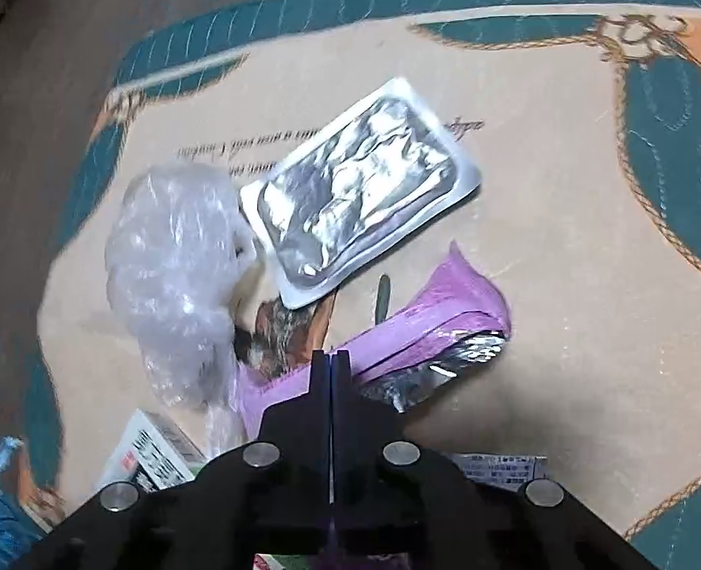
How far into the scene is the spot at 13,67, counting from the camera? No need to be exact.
Looks like 114cm.

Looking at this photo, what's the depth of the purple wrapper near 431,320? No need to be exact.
14cm, roughly.

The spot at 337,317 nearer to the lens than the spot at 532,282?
no

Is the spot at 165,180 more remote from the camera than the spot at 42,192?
no

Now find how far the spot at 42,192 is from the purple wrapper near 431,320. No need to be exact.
approx 93cm

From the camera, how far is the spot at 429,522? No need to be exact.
Roughly 6cm.

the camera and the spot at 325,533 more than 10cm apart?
no

